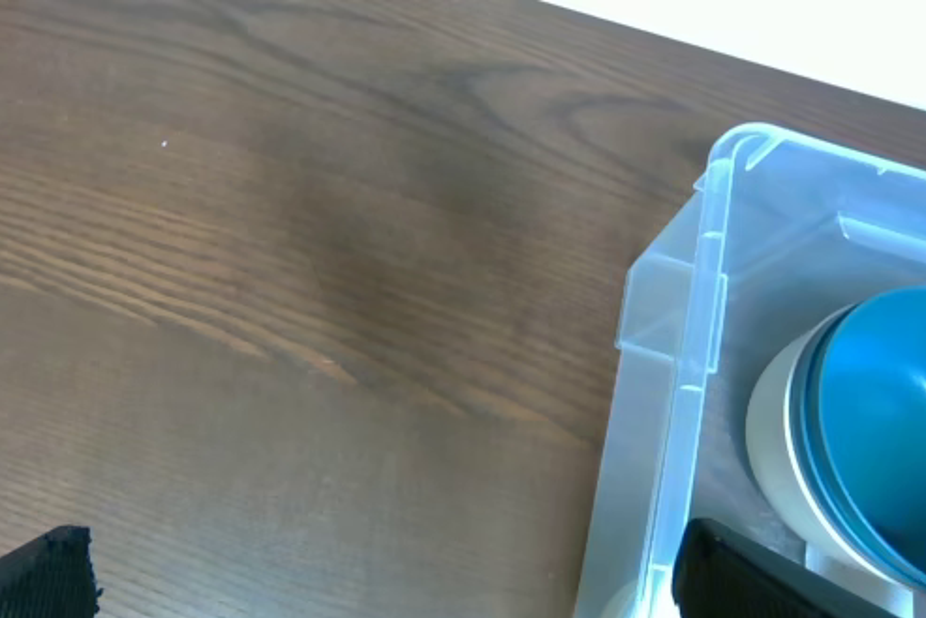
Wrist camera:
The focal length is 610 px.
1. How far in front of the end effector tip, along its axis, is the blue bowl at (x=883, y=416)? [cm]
About 25.0 cm, forward only.
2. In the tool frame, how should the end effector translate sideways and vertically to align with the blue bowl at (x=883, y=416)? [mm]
Move the gripper 322 mm right and 138 mm down.
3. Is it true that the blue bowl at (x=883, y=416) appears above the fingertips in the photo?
Yes.
